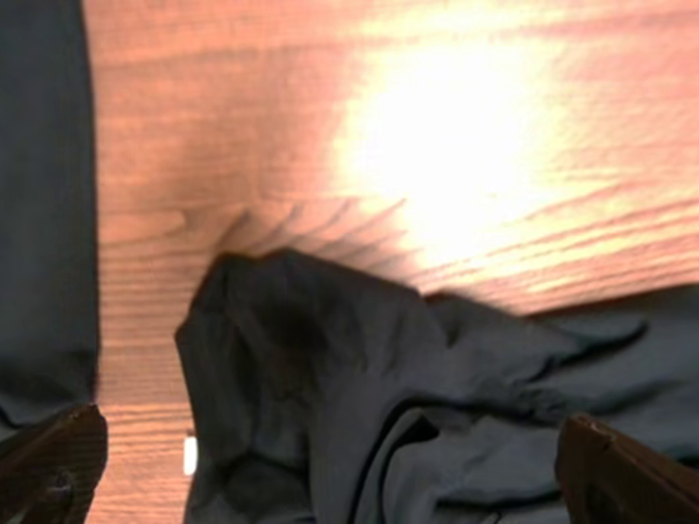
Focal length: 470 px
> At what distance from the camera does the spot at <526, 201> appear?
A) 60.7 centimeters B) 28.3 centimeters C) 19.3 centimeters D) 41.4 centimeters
B) 28.3 centimeters
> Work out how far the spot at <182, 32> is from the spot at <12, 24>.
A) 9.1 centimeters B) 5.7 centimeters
A) 9.1 centimeters
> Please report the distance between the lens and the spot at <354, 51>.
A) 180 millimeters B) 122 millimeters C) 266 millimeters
C) 266 millimeters
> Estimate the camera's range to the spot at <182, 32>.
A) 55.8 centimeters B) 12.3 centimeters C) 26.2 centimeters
C) 26.2 centimeters
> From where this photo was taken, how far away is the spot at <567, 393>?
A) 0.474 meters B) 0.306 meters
B) 0.306 meters
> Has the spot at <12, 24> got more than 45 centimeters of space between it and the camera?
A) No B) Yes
A) No
